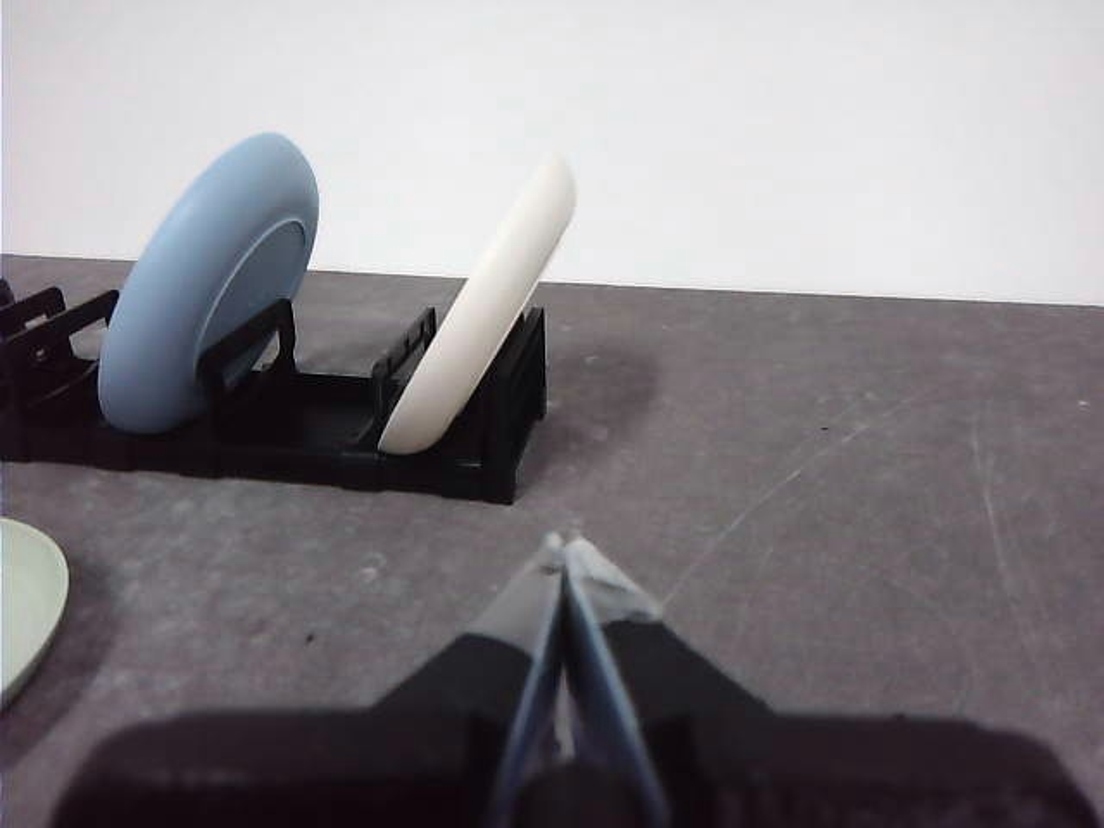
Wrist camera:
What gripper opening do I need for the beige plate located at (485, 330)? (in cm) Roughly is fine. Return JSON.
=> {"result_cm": 3}
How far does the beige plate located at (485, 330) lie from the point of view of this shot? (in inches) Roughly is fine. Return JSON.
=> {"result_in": 15}
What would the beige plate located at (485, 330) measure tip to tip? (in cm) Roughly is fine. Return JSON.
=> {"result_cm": 17}
